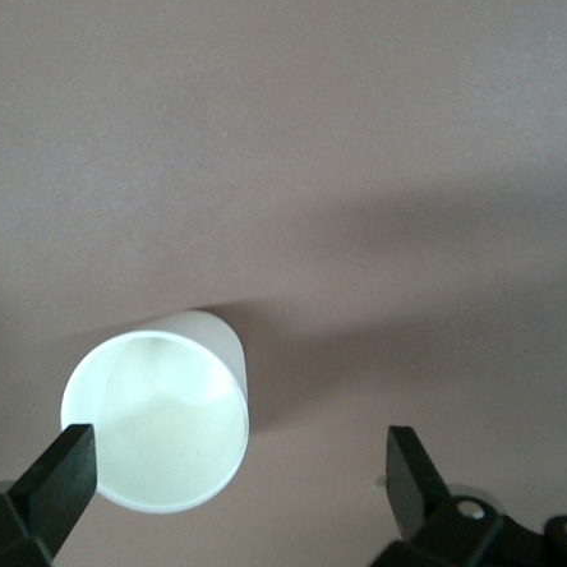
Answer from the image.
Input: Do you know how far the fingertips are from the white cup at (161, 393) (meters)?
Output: About 0.120 m.
